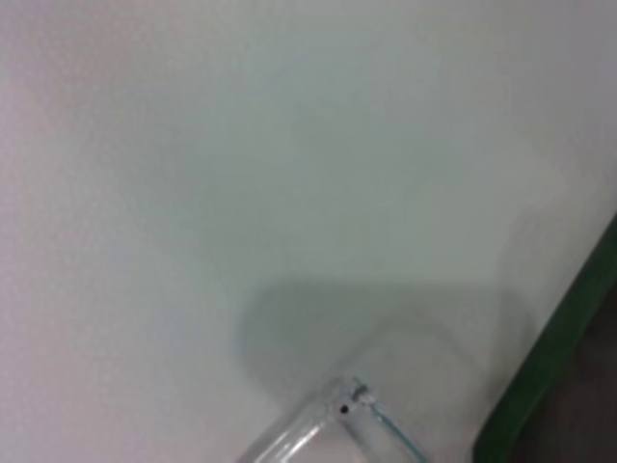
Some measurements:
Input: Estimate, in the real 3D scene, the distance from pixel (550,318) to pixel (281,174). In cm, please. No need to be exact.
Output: 12
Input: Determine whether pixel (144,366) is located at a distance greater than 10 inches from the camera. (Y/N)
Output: N.
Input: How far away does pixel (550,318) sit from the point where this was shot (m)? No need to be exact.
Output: 0.22
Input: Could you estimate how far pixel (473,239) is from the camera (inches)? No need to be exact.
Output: 8
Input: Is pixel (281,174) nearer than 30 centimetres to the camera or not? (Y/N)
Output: Y.
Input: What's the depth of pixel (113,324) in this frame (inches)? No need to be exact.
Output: 6
